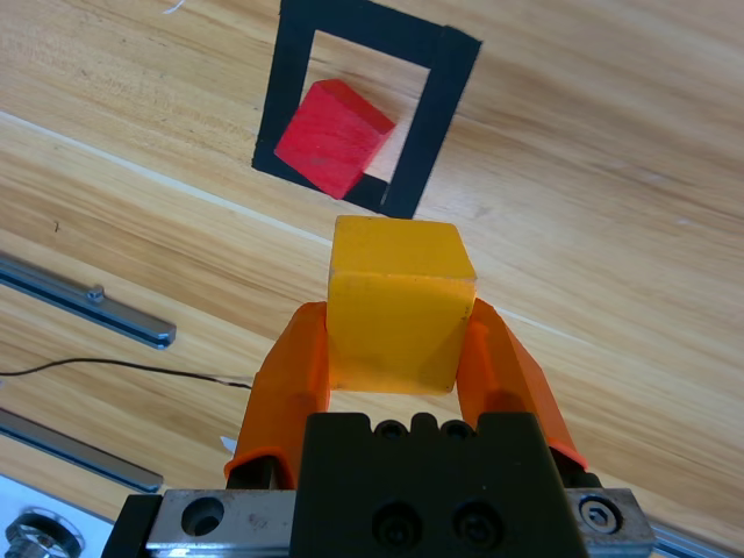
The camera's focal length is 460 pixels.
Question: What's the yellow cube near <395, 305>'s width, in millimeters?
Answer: 39 millimeters

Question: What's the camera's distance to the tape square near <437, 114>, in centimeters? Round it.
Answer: 24 centimeters

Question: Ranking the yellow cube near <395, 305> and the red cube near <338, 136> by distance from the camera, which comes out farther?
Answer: the red cube

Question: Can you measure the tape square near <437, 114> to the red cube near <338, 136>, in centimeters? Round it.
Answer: 6 centimeters

